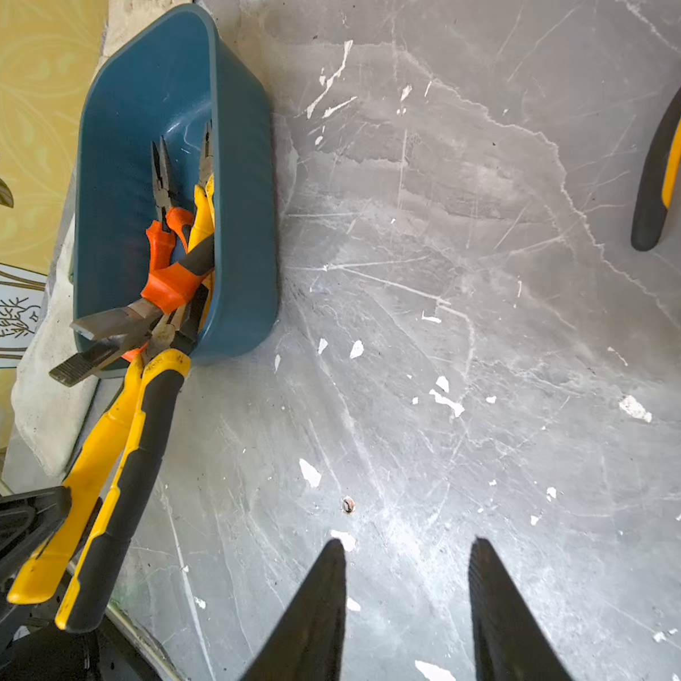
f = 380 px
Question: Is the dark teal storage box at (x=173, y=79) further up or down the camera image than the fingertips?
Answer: up

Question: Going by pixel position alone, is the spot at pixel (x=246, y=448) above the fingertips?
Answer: yes

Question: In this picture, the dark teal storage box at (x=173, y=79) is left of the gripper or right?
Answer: left

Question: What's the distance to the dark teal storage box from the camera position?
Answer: 31.9 centimeters

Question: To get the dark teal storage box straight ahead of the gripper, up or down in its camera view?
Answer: up

